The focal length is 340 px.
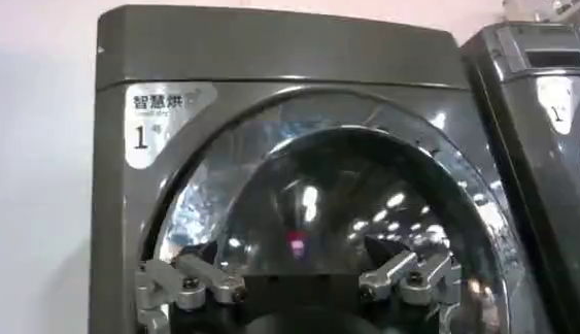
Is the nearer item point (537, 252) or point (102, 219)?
point (102, 219)

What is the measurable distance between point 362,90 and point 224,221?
30.3cm

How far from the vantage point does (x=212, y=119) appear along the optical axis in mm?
472

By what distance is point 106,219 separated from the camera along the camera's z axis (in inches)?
16.33

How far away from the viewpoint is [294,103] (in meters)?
0.512

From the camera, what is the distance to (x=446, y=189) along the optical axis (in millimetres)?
556

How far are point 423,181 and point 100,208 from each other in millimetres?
483

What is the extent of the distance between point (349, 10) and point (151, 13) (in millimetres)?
1225

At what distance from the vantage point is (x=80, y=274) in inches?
39.51

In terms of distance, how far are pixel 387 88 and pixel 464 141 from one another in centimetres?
16.0

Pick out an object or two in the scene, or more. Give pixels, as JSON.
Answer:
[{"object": "dryer door", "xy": [329, 230]}]

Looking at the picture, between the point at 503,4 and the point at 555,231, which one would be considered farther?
the point at 503,4

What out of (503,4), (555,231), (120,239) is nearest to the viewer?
(120,239)

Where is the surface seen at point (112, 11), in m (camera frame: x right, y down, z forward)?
(-0.268, -0.235, 0.496)

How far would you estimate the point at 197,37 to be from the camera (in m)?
0.505

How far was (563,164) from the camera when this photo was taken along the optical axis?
646 mm

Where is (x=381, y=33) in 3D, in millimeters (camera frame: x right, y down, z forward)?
(163, -239, 609)

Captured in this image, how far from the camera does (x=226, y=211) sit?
44.4 cm
